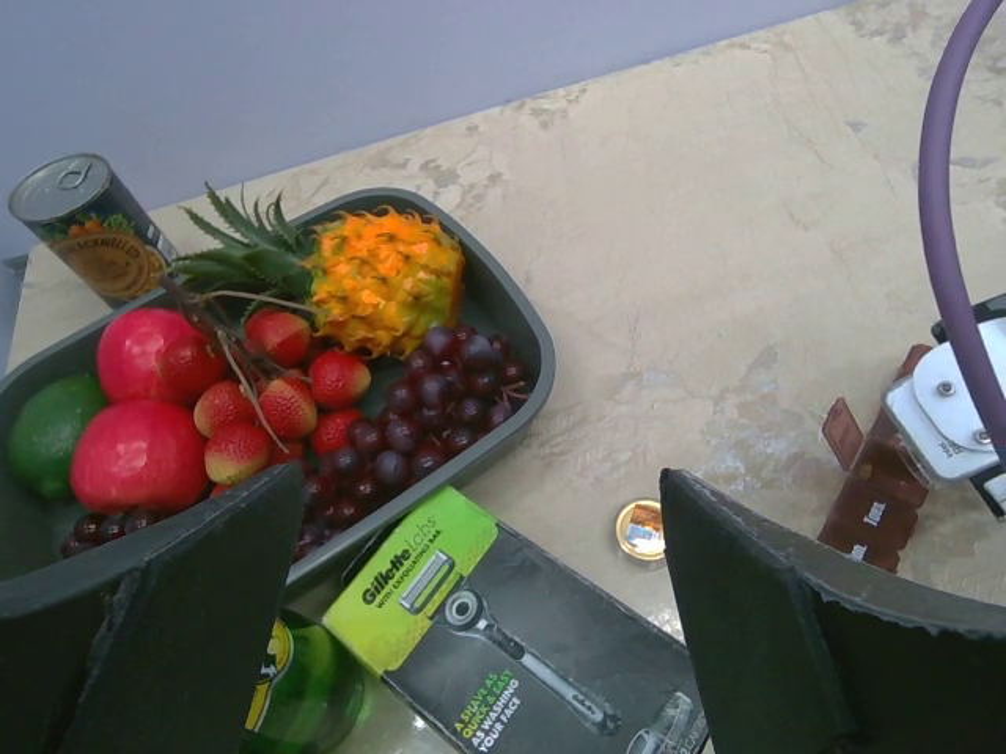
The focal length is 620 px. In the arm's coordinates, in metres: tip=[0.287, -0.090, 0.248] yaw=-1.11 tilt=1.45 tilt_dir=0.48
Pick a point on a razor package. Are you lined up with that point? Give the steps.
Razor package: pixel (505, 647)
Spot straight below the gripper: (545, 642)
Error right in the picture ≈ -0.019 m
Error up in the picture ≈ -0.002 m
Picture right, in the arm's axes = (cos(yaw), sin(yaw)) = (cos(-1.11), sin(-1.11)) = (0.445, -0.896)
Picture up, in the arm's axes = (-sin(yaw), cos(yaw)) = (0.896, 0.445)
Move = error right × picture right + error up × picture up = -0.019 × (0.445, -0.896) + (-0.002) × (0.896, 0.445) = (-0.010, 0.016) m
Goal = tip + move = (0.287, -0.090) + (-0.010, 0.016) = (0.277, -0.074) m
Length of the move = √((-0.010)² + 0.016²) = 0.019 m
Lined up (within 0.02 m)? 0.019 < 0.02, so yes
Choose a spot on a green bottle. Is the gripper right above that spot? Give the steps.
Green bottle: pixel (308, 690)
Spot straight below the gripper: (545, 642)
Error right in the picture ≈ -0.104 m
Error up in the picture ≈ -0.023 m
Picture right, in the arm's axes = (cos(yaw), sin(yaw)) = (cos(-1.11), sin(-1.11)) = (0.445, -0.896)
Picture up, in the arm's axes = (-sin(yaw), cos(yaw)) = (0.896, 0.445)
Move = error right × picture right + error up × picture up = -0.104 × (0.445, -0.896) + (-0.023) × (0.896, 0.445) = (-0.067, 0.083) m
Goal = tip + move = (0.287, -0.090) + (-0.067, 0.083) = (0.220, -0.007) m
Length of the move = √((-0.067)² + 0.083²) = 0.107 m
Lined up (within 0.02 m)? 0.107 ≥ 0.02, so no
